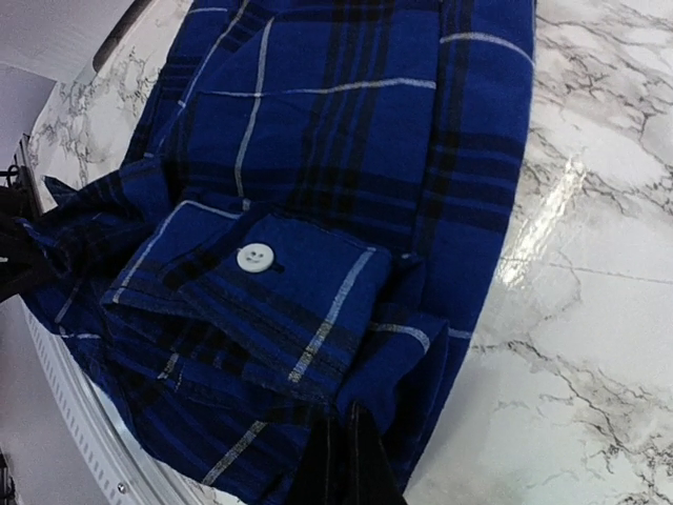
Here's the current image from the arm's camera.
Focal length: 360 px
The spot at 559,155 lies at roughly 13.4 cm from the camera.
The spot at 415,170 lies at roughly 14.1 cm from the camera.
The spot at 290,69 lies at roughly 17.2 cm from the camera.
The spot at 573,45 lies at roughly 13.3 cm from the camera.
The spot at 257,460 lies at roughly 14.7 cm from the camera.
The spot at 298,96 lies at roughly 16.9 cm from the camera.
